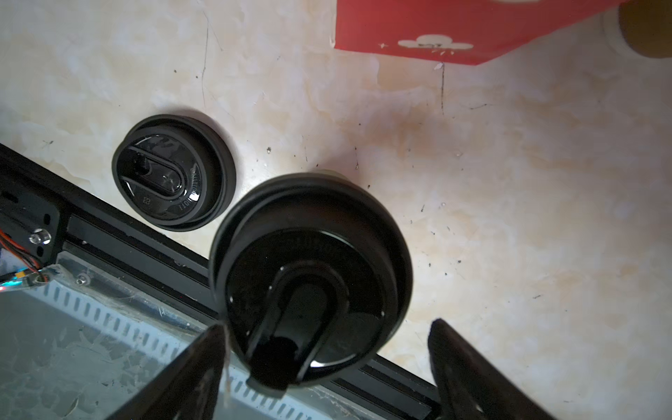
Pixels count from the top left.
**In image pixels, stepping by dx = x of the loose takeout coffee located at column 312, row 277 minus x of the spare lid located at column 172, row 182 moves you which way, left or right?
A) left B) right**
B

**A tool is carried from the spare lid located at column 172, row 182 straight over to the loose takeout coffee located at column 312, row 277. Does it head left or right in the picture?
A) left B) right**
B

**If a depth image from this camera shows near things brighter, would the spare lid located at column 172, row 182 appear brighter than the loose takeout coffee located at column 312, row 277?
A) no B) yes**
A

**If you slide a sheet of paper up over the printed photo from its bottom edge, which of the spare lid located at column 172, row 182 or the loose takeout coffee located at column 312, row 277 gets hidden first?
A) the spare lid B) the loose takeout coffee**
B

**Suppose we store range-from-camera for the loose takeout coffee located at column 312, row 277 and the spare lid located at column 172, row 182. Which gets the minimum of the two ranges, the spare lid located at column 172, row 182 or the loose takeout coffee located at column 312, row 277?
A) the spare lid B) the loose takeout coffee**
B

